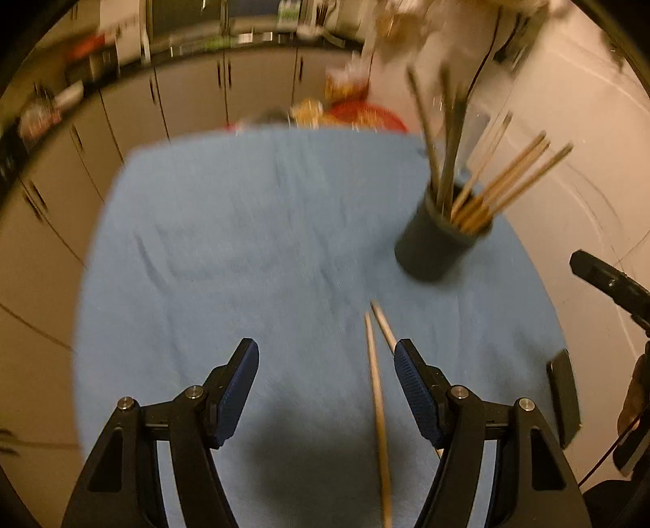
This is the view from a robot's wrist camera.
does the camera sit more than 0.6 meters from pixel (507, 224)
Nope.
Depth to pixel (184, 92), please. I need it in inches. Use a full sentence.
Pixel (184, 92) appears at a camera distance of 33.4 inches.
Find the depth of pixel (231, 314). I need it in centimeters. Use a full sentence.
The z-distance from the camera to pixel (231, 314) is 22.2 centimeters.
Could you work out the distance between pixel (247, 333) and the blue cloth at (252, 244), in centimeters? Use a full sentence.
The blue cloth at (252, 244) lies at a distance from pixel (247, 333) of about 10.0 centimeters.
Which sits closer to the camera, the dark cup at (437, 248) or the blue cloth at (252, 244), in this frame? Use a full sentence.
Looking at the dark cup at (437, 248) and the blue cloth at (252, 244), the camera sits closer to the dark cup.
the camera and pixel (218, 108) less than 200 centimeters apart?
Yep.
